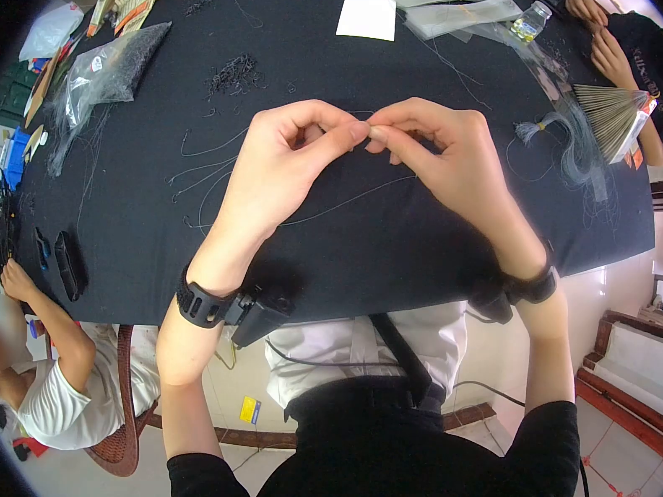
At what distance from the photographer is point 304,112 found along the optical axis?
150mm

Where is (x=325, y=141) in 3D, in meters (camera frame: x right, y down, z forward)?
(-0.004, -0.064, 0.146)

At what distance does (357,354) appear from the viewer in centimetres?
42.4

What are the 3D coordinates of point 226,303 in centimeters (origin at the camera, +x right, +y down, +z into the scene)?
(-8.3, 4.2, 18.8)

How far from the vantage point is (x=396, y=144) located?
15.9 cm

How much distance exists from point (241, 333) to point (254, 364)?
0.944 meters

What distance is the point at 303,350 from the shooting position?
42.1 centimetres

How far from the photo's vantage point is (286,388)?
16.11 inches

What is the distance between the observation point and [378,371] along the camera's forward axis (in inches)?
15.53

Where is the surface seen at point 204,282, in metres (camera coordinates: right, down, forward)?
(-0.089, 0.023, 0.163)

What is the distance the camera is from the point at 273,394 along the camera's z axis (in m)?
0.425

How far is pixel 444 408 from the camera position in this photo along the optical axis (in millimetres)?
912

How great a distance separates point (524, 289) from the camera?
18.6cm

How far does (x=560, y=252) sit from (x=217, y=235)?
37.4 centimetres
